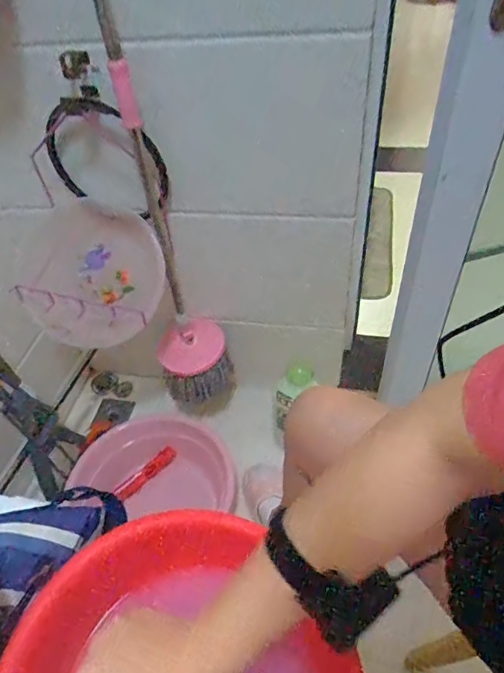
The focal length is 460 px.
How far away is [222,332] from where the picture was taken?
1.111 m

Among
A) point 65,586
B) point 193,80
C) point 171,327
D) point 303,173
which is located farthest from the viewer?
point 171,327

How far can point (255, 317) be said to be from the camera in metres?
1.100

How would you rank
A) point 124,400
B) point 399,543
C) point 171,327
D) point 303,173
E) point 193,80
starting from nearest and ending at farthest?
point 399,543, point 193,80, point 303,173, point 171,327, point 124,400

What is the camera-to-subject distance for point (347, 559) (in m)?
0.684

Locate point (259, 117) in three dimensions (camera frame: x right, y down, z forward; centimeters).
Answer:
(1.3, -35.5, 74.5)

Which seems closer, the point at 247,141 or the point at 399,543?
the point at 399,543

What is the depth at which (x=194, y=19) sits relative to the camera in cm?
66.4

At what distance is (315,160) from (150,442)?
2.389 ft

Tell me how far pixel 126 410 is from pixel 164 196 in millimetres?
700

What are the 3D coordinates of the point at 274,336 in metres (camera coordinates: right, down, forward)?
(0.057, 0.001, 1.159)

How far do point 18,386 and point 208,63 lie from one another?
0.670 metres

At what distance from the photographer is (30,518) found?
0.566 meters

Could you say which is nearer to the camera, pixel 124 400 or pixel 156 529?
pixel 156 529

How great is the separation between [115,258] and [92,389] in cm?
45.9

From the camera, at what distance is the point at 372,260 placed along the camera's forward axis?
1.431m

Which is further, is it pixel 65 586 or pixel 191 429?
pixel 191 429

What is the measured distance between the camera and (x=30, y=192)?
0.949 metres

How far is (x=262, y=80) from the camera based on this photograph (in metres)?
0.666

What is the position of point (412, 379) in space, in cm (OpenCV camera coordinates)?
(34.7, 9.3, 99.1)

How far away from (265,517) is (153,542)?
0.583 m

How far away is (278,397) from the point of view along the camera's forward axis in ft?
3.338

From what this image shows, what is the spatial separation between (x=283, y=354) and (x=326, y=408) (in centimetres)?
53.6
